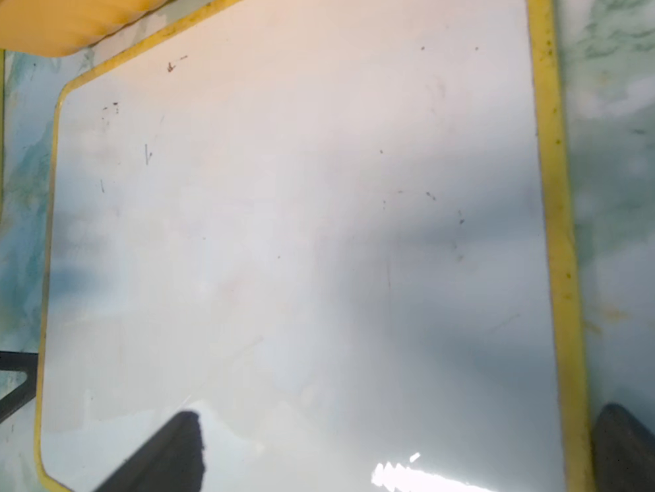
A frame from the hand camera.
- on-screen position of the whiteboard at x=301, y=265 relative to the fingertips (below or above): above
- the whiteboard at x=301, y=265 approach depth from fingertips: 58mm
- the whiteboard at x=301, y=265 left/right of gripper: left
